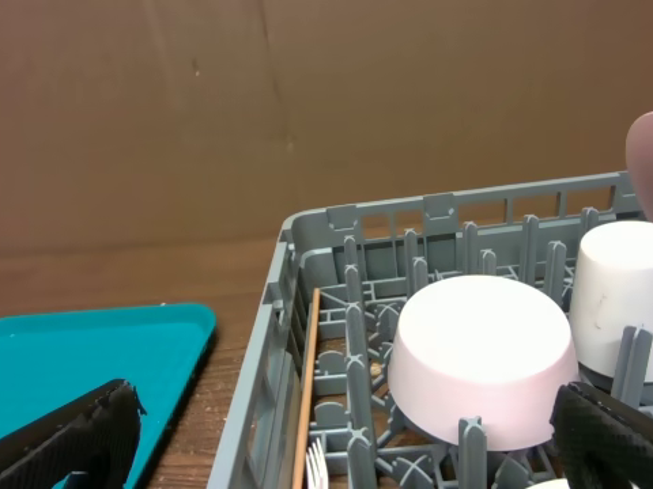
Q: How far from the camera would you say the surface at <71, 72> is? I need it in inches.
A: ~23.6 in.
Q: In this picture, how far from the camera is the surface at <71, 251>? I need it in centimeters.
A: ~72.7 cm.
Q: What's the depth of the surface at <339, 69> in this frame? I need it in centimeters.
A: ~54.9 cm.
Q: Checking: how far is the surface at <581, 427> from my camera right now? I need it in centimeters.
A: ~8.3 cm.
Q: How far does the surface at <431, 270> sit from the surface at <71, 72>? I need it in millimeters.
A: ~538 mm.
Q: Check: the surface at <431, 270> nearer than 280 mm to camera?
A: No.
